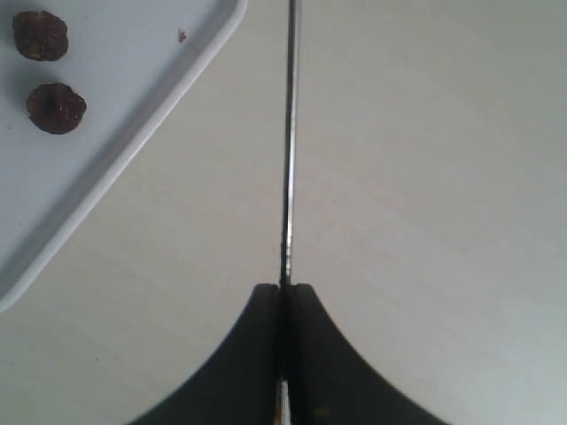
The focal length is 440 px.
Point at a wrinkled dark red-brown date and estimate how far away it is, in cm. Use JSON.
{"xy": [56, 108], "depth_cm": 23.5}
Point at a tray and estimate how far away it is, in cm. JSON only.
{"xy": [128, 62], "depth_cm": 25.6}
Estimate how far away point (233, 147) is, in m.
0.263
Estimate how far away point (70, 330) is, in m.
0.253
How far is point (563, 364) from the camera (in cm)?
28.0
